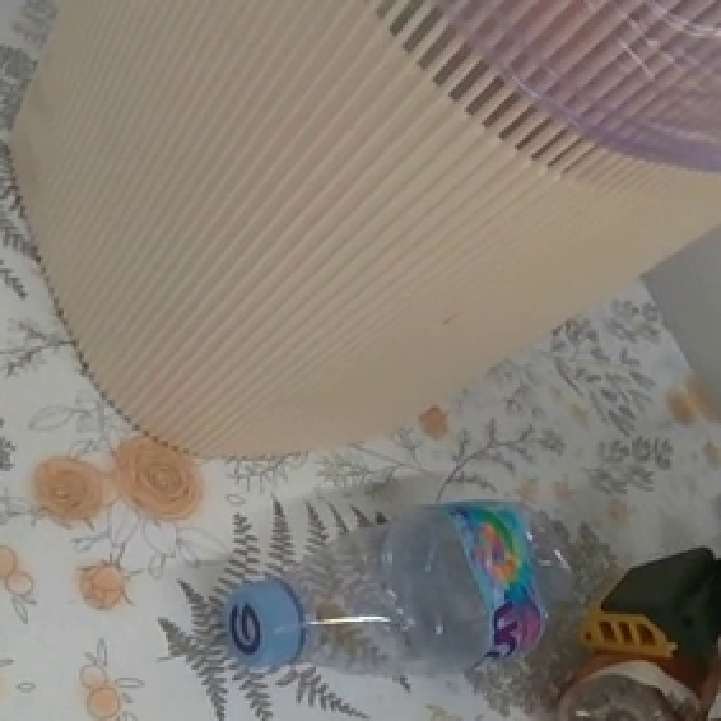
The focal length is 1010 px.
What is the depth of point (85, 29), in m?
0.365
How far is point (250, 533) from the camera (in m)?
0.420
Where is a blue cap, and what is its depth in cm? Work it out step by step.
Position in the image: (266, 620)
Opposite edges: (264, 579), (264, 668)
Size in pixels = 668 − 579 = 89 px
Actual size ≈ 3.2 cm
Depth = focal length × actual size / size in pixels = 1010 × 3.2 / 89 = 36.3 cm
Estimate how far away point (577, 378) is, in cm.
62.1
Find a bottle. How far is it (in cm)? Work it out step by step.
Position in the image: (459, 584)
Opposite edges: (387, 523), (409, 672)
Size in pixels = √((409 − 387)² + (672 − 523)²) = 151 px
Actual size ≈ 6.1 cm
Depth = focal length × actual size / size in pixels = 1010 × 6.1 / 151 = 40.8 cm
